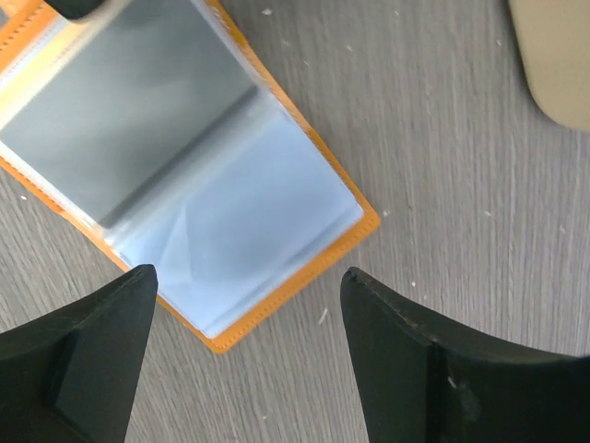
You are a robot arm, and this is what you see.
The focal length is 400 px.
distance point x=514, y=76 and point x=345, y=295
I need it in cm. 13 cm
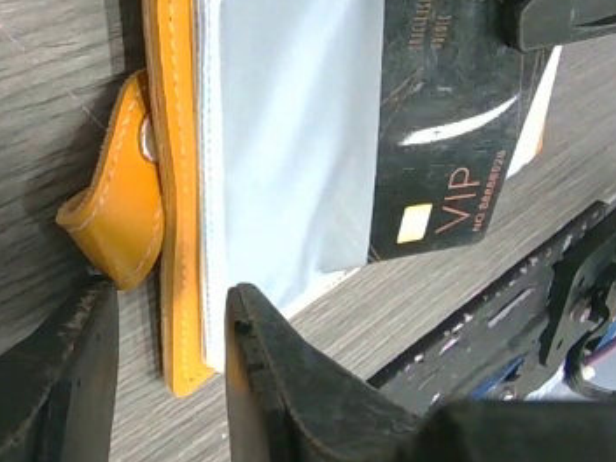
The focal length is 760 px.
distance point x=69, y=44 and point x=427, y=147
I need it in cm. 10 cm
